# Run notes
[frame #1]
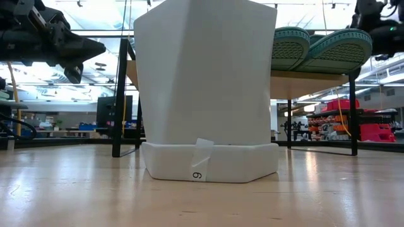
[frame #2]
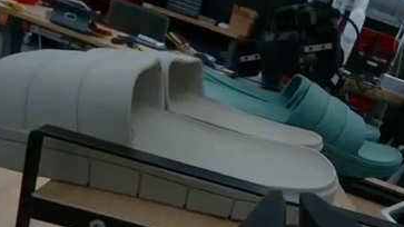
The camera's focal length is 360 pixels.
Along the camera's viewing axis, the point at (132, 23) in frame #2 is three hundred fifty-six centimetres out.
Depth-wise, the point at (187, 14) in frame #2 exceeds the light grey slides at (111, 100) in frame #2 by four hundred one centimetres.
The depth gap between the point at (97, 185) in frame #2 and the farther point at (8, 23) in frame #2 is three hundred twenty-six centimetres.
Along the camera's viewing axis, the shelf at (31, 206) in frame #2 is eighteen centimetres out.
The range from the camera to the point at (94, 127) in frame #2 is eighteen centimetres.
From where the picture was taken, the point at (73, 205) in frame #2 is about seventeen centimetres away.
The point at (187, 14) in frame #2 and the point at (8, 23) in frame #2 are one hundred seventy centimetres apart.
